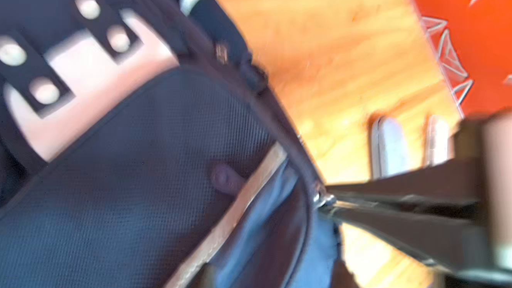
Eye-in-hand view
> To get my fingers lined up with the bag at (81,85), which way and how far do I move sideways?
Left by 5.5 in.
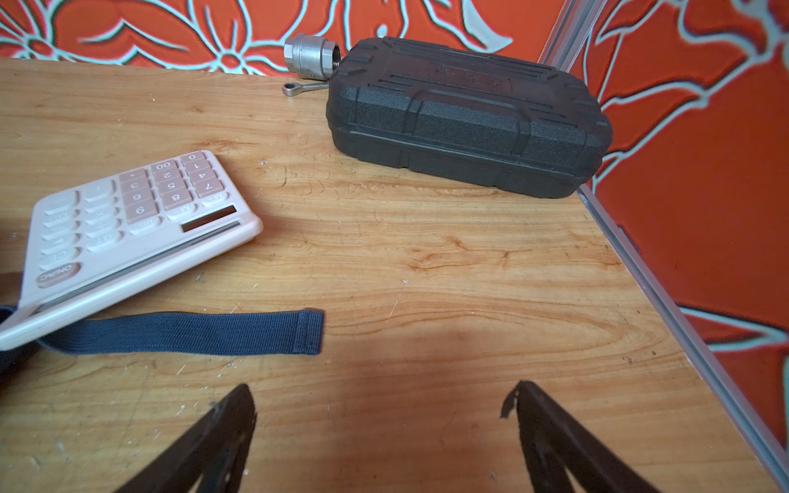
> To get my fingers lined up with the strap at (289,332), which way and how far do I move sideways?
Left by 2.3 in.
